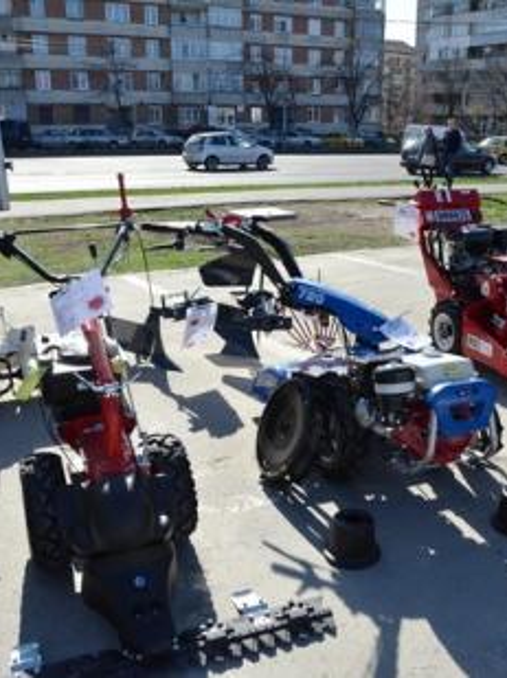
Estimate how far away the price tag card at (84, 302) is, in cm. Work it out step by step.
Endpoints: (53, 315), (107, 288)
Real size ≈ 21.5 cm
Size in the image = √((107 - 53)² + (315 - 288)²) = 60 px
Focal length ≈ 780 px
Distance = focal length × real size / size in the image = 780 × 21.5 / 60 = 279.5 cm
